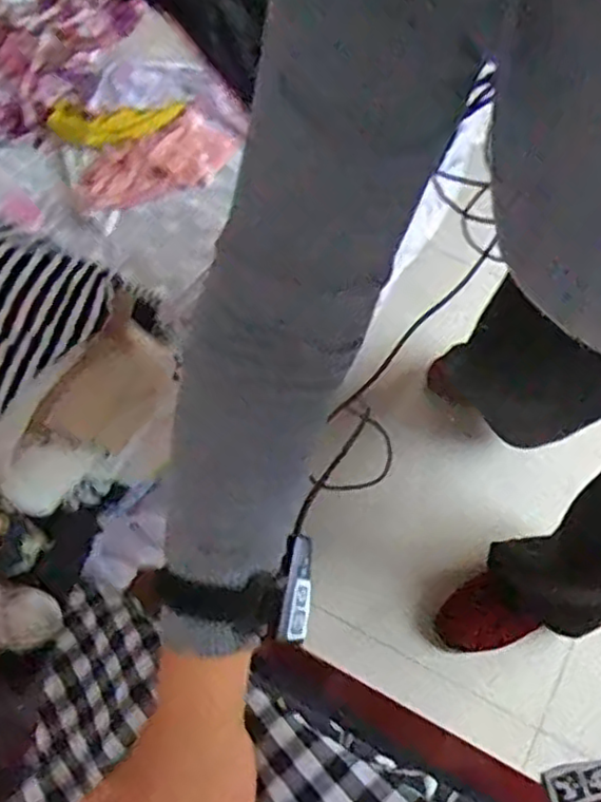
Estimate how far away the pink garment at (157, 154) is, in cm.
100.0
